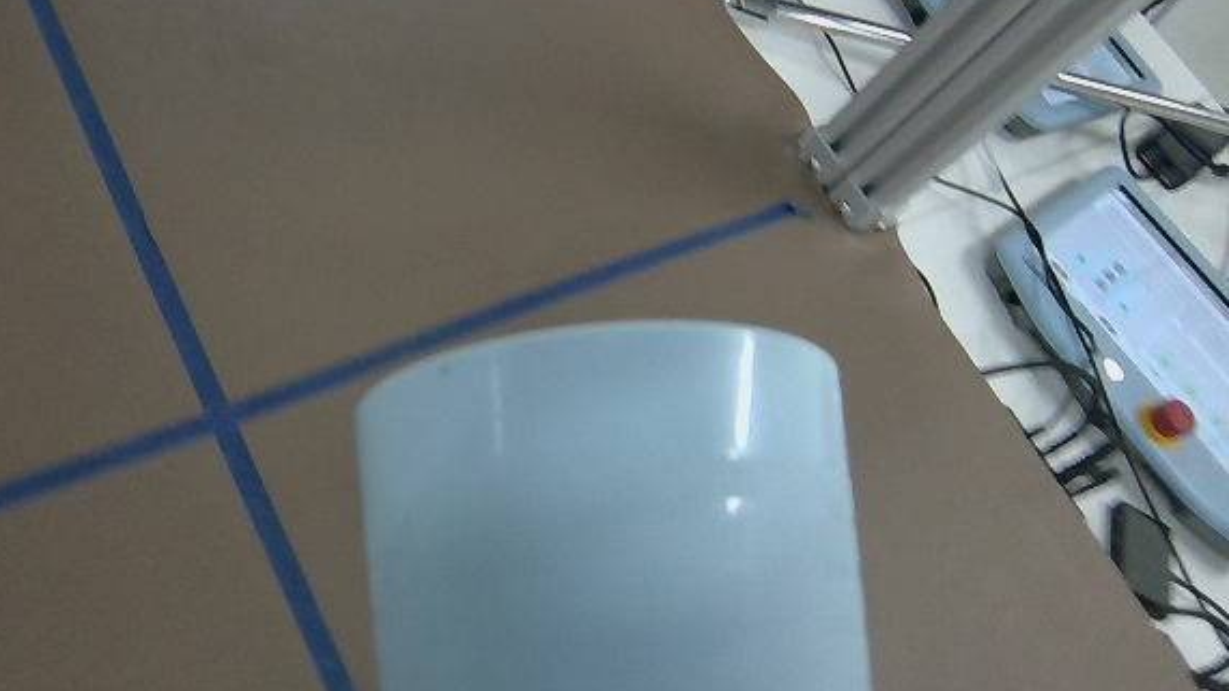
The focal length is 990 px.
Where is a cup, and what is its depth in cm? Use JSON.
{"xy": [618, 562], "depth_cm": 15.3}
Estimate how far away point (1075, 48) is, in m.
0.464
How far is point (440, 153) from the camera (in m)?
0.515
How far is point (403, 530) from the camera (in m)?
0.168
